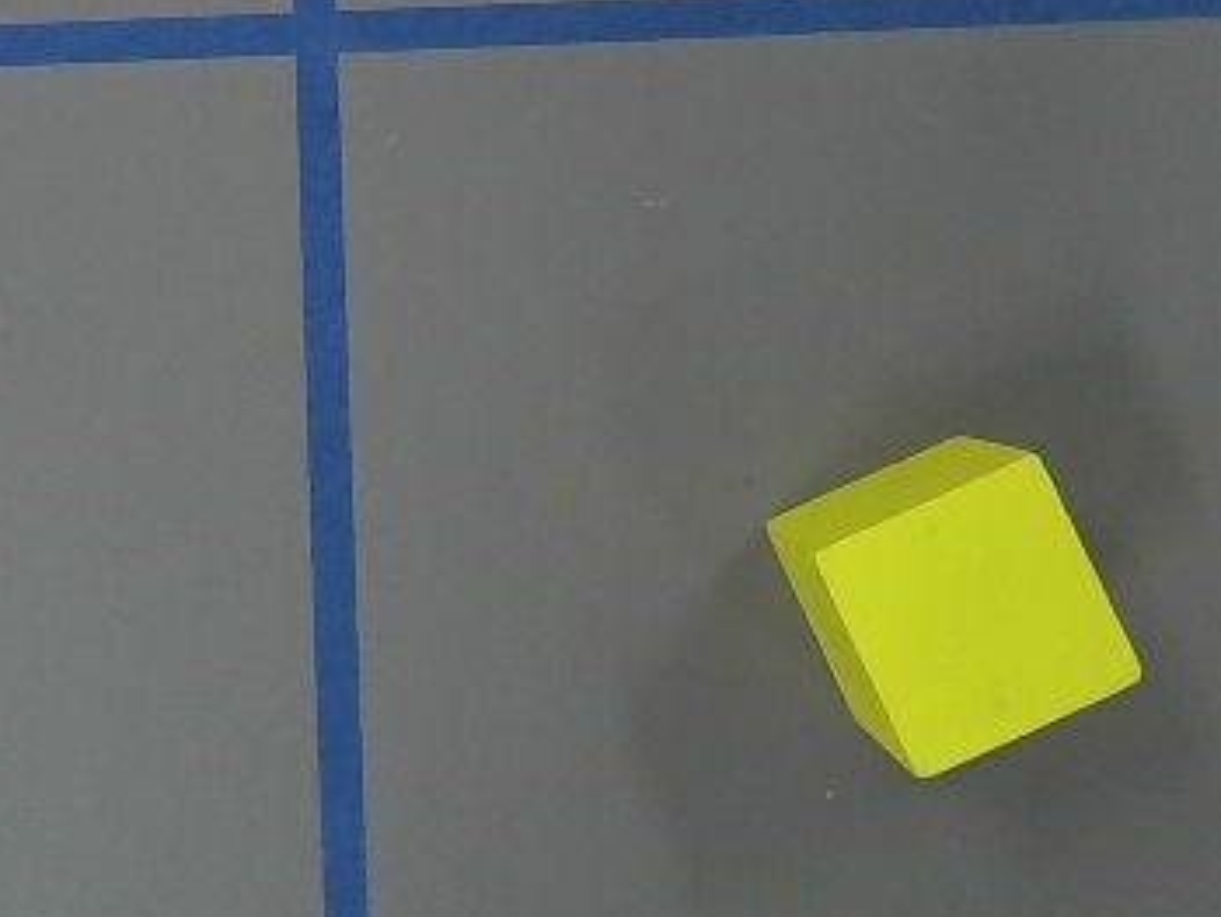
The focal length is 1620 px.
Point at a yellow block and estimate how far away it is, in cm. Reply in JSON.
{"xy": [940, 570], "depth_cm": 31.7}
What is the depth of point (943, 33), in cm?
37.5
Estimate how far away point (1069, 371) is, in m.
0.370
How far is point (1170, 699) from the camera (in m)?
0.366
